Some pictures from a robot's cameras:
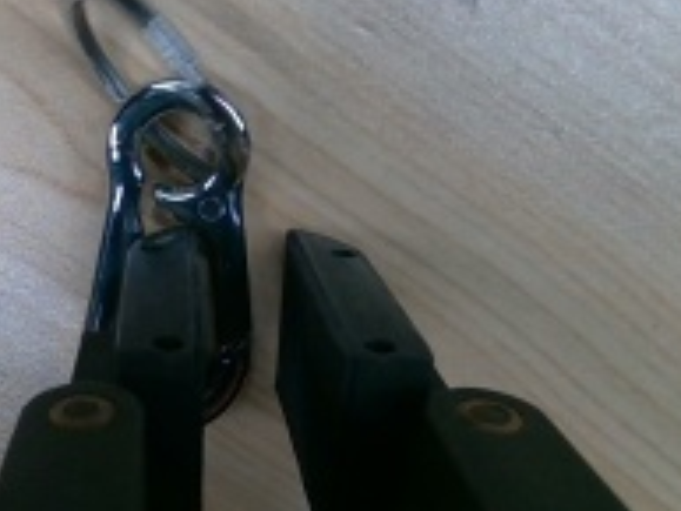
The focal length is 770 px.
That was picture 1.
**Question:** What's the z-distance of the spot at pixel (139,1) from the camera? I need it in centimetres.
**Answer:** 9.7

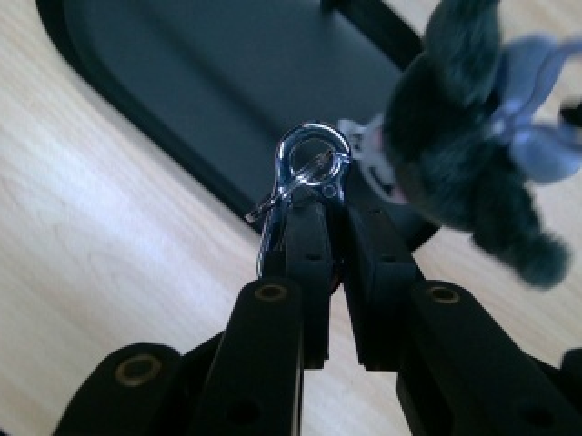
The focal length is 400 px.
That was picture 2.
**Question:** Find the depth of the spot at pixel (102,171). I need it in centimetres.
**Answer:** 26.9

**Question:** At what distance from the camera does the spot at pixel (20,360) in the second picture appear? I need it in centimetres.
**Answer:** 27.9

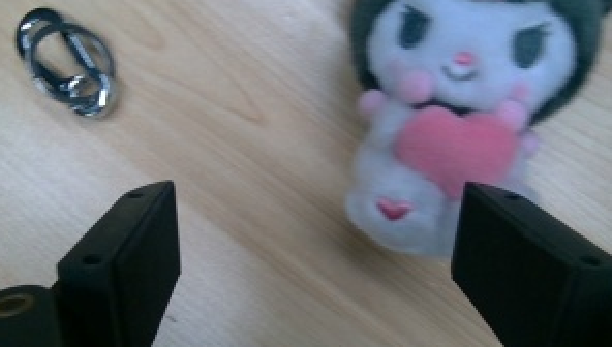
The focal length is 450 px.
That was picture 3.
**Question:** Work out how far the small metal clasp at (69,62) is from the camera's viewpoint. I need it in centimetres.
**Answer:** 17.0

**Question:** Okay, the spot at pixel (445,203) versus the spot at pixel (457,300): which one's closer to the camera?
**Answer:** spot at pixel (445,203)

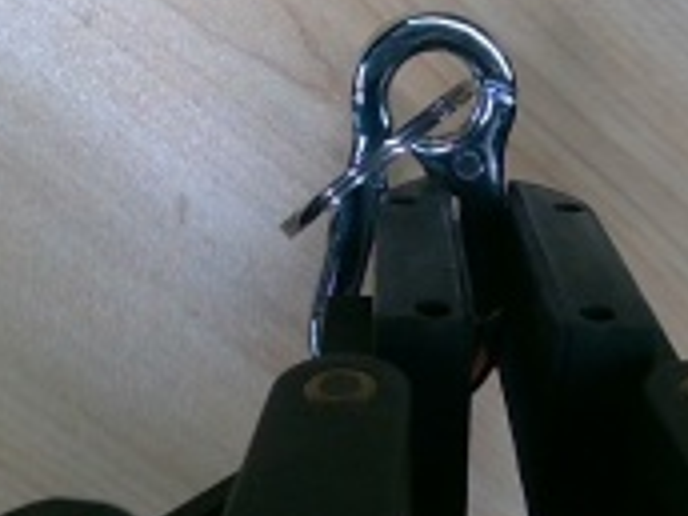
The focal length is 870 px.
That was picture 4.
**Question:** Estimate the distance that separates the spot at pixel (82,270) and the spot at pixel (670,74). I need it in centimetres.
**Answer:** 9.3

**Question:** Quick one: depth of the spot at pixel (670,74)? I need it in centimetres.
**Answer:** 12.2

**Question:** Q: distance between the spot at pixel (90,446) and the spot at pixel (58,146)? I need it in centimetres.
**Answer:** 5.0

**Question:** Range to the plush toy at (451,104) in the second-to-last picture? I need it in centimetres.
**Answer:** 12.9

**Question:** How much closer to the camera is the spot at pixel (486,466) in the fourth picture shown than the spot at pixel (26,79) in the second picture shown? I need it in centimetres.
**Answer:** 12.0

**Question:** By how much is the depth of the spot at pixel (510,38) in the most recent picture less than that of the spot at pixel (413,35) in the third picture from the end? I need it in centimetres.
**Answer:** 13.4

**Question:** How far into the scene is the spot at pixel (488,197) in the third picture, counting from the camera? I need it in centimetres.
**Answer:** 9.1

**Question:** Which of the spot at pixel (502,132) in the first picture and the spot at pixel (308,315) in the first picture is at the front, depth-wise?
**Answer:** spot at pixel (308,315) in the first picture

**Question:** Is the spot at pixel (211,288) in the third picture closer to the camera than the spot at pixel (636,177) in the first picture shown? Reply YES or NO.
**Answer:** NO

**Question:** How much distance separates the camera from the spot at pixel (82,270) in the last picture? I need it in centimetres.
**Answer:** 13.7

